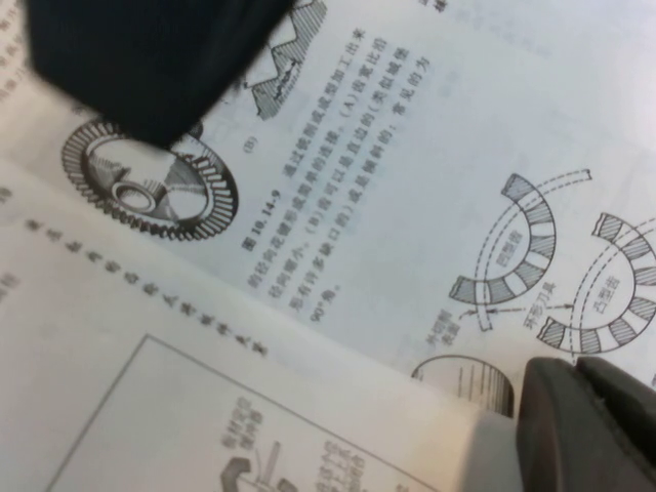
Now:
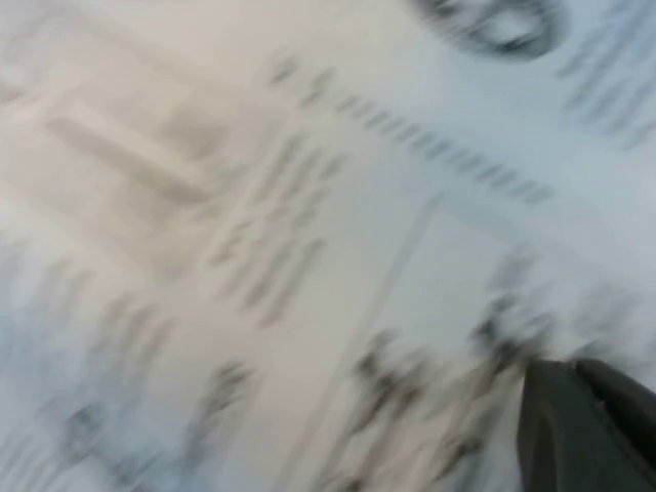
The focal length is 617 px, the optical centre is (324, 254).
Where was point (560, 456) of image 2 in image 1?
on the gripper
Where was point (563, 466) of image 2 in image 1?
on the gripper
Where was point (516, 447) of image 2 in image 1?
on the gripper
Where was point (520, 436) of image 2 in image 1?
on the gripper
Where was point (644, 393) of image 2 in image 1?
on the gripper
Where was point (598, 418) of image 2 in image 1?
on the gripper
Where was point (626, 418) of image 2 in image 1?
on the gripper
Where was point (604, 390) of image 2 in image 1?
on the gripper
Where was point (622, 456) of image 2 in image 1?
on the gripper
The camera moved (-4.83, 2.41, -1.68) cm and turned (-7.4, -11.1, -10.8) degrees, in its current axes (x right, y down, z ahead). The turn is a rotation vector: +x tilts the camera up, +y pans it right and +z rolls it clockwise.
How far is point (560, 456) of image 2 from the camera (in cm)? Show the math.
Match in image 1: it moves with the camera, so can't triangulate
Estimated depth ~ 8.1 cm
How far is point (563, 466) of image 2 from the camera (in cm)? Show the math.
Match in image 1: it moves with the camera, so can't triangulate
Estimated depth ~ 7.9 cm
